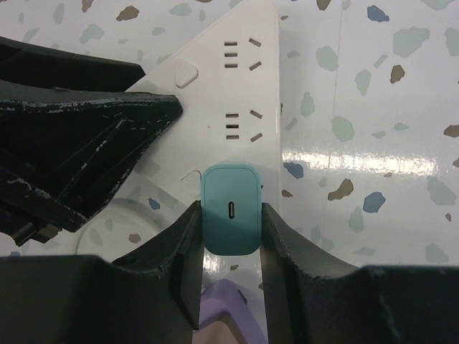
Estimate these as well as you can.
Calling sorted(objects, key=lambda o: o.y) on pixel coordinates with y pointing down, which is last, the teal charger plug or the white power strip?
The teal charger plug.
If you spun the picture half a turn, which of the white power strip or the teal charger plug would sit higher in the frame?
The teal charger plug.
